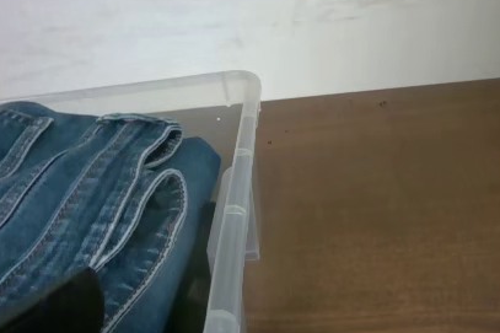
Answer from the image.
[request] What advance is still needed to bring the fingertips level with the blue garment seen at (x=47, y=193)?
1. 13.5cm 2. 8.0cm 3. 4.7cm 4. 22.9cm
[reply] 1
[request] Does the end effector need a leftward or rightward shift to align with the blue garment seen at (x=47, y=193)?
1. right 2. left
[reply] 2
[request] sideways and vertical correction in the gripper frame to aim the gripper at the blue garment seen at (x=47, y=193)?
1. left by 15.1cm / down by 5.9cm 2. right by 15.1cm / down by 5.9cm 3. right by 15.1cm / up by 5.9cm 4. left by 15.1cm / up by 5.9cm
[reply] 1
